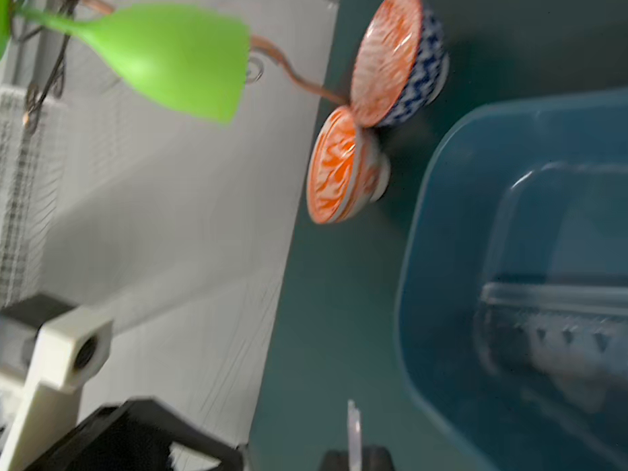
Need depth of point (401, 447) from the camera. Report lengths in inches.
14.5 inches
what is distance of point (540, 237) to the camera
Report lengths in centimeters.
27.9 centimeters
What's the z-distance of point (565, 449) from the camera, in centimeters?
21.9 centimeters
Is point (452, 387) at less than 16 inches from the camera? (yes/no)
yes
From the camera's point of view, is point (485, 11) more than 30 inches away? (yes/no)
no
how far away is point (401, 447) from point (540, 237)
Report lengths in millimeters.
197 millimeters
